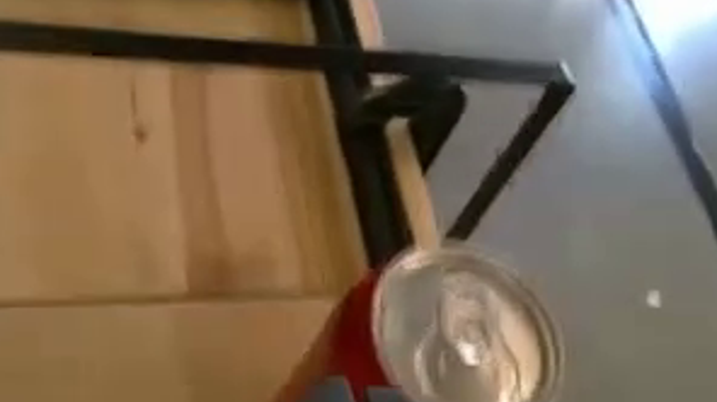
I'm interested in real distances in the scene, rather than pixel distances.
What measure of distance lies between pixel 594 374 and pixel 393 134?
120.8 centimetres

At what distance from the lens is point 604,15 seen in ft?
7.20

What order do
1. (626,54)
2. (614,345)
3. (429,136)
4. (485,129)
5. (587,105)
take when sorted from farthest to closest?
(626,54) → (587,105) → (485,129) → (614,345) → (429,136)

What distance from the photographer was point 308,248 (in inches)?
16.16

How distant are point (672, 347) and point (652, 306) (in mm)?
94

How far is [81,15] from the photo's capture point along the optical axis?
0.45 meters

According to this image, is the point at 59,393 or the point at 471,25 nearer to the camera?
the point at 59,393

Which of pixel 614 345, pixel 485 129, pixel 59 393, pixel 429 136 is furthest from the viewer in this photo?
pixel 485 129

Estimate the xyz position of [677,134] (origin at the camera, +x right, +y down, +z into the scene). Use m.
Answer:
(0.779, -0.158, 2.009)

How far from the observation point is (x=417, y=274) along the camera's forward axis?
21.0 centimetres

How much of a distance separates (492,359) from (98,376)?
163mm

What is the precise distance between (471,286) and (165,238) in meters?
0.21

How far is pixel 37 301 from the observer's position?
1.127 feet

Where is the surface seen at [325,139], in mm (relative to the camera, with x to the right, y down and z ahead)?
(-19, -35, 457)

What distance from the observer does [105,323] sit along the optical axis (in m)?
0.30

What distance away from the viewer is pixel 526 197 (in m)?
1.72

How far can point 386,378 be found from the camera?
0.19 metres

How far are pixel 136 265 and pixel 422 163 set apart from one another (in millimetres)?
178

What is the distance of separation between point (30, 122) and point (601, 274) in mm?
1449

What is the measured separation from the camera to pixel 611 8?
87.33 inches

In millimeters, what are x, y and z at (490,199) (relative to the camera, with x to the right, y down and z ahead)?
(51, 0, 312)

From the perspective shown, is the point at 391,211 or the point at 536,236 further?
the point at 536,236

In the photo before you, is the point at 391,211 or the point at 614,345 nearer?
the point at 391,211
